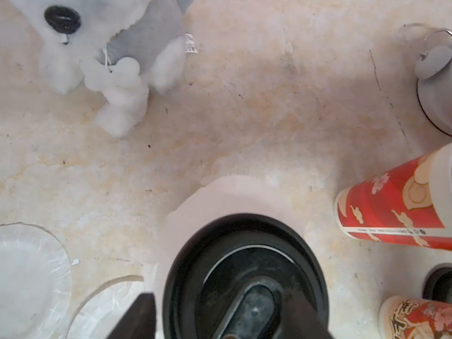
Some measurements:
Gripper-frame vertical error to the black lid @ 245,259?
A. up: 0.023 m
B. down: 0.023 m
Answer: B.
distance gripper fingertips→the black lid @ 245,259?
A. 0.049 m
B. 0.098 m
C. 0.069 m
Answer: A.
